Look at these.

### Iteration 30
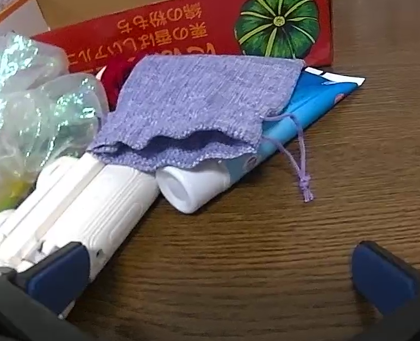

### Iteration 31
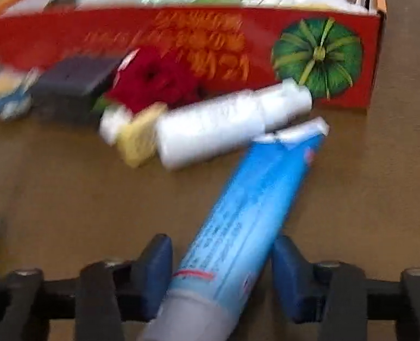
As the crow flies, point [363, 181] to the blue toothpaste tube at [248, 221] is 9.1cm.
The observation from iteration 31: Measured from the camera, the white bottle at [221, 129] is 22.1cm away.
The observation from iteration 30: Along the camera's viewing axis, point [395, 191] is 18.0cm out.
